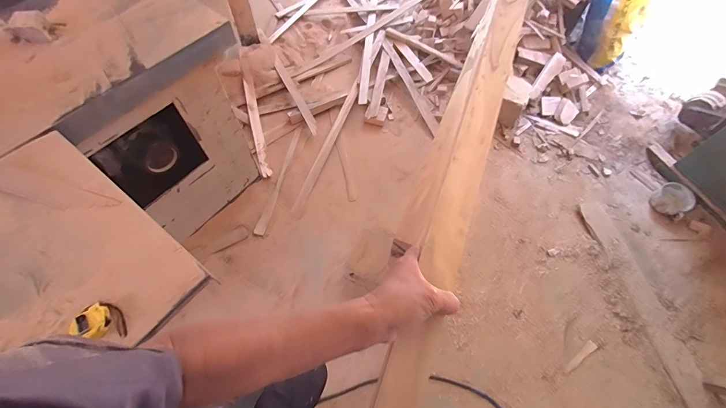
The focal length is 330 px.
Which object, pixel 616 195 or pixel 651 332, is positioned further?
pixel 616 195

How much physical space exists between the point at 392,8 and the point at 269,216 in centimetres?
160.8

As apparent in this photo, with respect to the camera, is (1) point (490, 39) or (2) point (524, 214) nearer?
(1) point (490, 39)

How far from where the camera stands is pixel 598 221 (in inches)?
63.91

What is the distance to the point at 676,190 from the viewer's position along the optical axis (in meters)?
1.63

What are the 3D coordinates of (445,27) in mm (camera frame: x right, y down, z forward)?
(519, -1113, 2097)

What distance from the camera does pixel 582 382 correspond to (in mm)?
1279

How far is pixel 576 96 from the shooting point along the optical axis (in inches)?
77.07

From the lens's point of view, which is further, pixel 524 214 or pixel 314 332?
pixel 524 214

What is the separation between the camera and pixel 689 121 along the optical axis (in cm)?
168.2

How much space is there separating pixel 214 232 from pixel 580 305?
1.70 metres

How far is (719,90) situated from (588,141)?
59.7 cm

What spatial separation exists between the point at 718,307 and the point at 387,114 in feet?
5.74

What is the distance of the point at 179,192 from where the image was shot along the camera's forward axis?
4.423 feet

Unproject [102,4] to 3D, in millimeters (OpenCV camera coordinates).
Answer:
(-885, -678, 1129)

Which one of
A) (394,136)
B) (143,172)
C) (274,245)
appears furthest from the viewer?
(394,136)

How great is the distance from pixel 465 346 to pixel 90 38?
170.9cm

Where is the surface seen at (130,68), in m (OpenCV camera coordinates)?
(-0.677, -0.395, 0.965)

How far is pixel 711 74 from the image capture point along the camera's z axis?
1929 mm

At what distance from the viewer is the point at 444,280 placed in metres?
0.42

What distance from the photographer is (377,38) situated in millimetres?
2119

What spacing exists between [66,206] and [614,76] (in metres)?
2.75

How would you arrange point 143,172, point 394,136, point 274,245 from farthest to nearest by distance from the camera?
point 394,136, point 274,245, point 143,172
